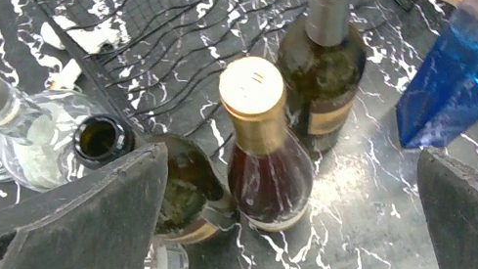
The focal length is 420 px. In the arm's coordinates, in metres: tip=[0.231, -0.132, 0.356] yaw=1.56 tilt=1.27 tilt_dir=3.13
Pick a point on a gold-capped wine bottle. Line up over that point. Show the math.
Gold-capped wine bottle: pixel (266, 148)
Going straight down, the gripper lands at: (286, 239)
Offset right in the picture ≈ -0.012 m
Offset up in the picture ≈ 0.023 m
Picture right, in the arm's axes = (cos(yaw), sin(yaw)) = (cos(1.56), sin(1.56)) = (0.011, 1.000)
Picture up, in the arm's axes = (-sin(yaw), cos(yaw)) = (-1.000, 0.011)
Move = offset right × picture right + offset up × picture up = -0.012 × (0.011, 1.000) + 0.023 × (-1.000, 0.011) = (-0.023, -0.012) m
New position = tip + move = (0.231, -0.132) + (-0.023, -0.012) = (0.208, -0.144) m
Distance to move = √((-0.023)² + (-0.012)²) = 0.026 m
Lined up before moving (within 0.02 m)? 0.026 ≥ 0.02, so no
